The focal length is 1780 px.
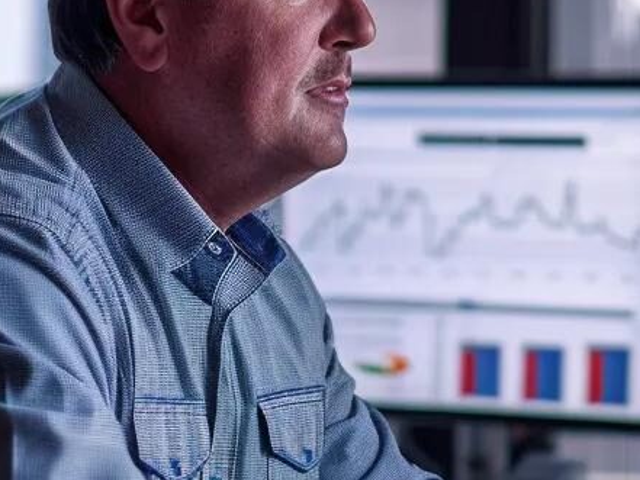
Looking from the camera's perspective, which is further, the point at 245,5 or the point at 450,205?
the point at 450,205

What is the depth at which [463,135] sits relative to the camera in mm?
2228

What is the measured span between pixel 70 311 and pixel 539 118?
3.71 feet

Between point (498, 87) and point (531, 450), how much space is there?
0.51 metres

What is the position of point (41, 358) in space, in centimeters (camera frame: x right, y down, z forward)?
(-17, 7, 109)

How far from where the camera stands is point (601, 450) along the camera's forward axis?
2402 millimetres

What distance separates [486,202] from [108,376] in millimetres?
1063

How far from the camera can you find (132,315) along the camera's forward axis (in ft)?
4.21

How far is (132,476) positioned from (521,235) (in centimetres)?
117

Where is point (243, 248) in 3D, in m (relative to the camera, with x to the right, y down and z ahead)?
(-0.07, 0.01, 1.54)

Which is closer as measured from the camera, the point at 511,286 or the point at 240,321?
the point at 240,321

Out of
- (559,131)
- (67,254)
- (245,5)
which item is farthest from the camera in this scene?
(559,131)

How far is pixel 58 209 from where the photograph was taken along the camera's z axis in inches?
48.1

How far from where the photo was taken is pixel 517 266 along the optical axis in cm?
219

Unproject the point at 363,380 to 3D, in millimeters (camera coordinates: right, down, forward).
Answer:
(55, 178, 2260)

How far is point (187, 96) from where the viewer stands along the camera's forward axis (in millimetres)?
1453

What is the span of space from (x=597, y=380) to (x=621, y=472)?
0.31 metres

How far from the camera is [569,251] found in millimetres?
2157

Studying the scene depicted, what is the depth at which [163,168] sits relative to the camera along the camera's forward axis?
4.40 feet

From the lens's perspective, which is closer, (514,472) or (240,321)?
(240,321)

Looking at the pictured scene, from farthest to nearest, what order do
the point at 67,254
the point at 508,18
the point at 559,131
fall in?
the point at 508,18, the point at 559,131, the point at 67,254

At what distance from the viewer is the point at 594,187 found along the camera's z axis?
215 cm

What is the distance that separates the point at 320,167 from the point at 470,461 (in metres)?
1.06
